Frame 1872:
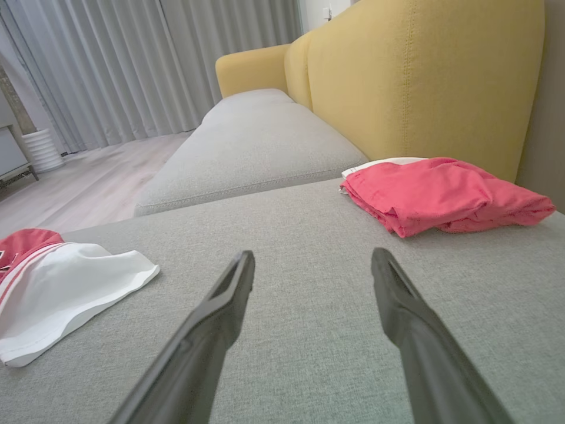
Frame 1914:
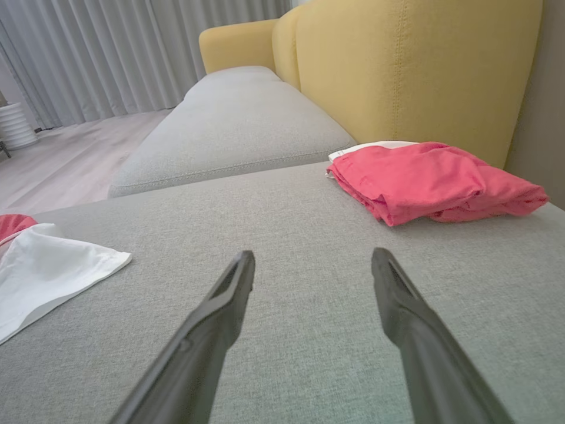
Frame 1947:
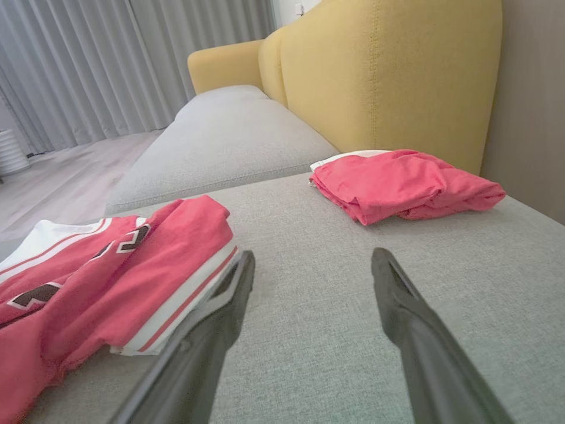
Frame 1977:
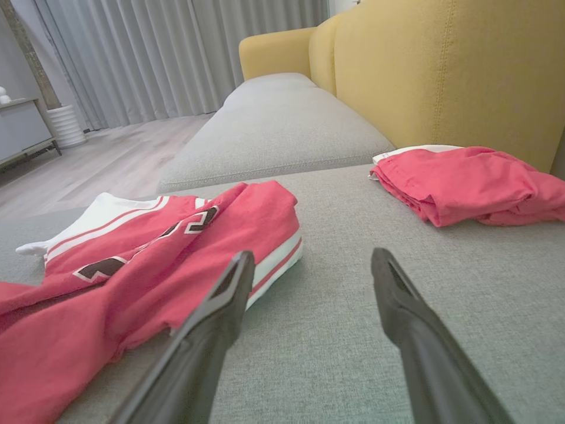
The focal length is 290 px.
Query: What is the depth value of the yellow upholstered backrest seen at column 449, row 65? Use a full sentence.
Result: The yellow upholstered backrest seen at column 449, row 65 has a depth from the camera of 0.507 m.
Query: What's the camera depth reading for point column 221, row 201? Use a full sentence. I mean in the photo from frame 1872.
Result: The distance between the camera and point column 221, row 201 comes out to 0.452 m.
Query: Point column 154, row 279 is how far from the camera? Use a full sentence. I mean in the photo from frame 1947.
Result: Point column 154, row 279 lies at roughly 0.208 m from the camera.
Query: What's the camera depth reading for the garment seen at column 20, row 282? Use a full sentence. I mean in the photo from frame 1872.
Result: In camera coordinates, the garment seen at column 20, row 282 has a depth of 0.255 m.
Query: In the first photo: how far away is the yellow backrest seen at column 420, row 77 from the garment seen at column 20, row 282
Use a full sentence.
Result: The 3D distance between the garment seen at column 20, row 282 and the yellow backrest seen at column 420, row 77 comes to 0.636 m.
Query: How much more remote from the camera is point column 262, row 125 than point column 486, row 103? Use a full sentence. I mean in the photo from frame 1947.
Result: Depth-wise, point column 262, row 125 exceeds point column 486, row 103 by 0.317 m.
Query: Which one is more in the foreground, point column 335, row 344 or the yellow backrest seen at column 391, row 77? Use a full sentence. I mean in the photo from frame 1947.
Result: Checking point column 335, row 344 against the yellow backrest seen at column 391, row 77, the one with less depth is point column 335, row 344.
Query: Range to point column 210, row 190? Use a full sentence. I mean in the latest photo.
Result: The z-distance from the camera to point column 210, row 190 is 0.445 m.
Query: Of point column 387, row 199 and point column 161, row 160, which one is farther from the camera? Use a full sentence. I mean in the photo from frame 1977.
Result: Between point column 161, row 160 and point column 387, row 199, the one lying at greater depth is point column 161, row 160.
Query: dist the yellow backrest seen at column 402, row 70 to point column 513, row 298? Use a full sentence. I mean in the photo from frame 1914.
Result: Going straight from the yellow backrest seen at column 402, row 70 to point column 513, row 298 covers 0.472 m.
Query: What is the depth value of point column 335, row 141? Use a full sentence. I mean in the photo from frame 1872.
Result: The distance from the camera to point column 335, row 141 is 0.760 m.
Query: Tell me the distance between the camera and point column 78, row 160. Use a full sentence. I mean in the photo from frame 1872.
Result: The distance between the lens and point column 78, row 160 is 3.165 m.
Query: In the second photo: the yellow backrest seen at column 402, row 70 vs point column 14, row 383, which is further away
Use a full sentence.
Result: Measured from the camera, the farther of the yellow backrest seen at column 402, row 70 and point column 14, row 383 is the yellow backrest seen at column 402, row 70.
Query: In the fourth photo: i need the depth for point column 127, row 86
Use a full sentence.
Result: The picture puts point column 127, row 86 at a depth of 3.577 m.
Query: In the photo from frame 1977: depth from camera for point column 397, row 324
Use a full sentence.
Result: Relative to the camera, point column 397, row 324 sits at a depth of 0.076 m.
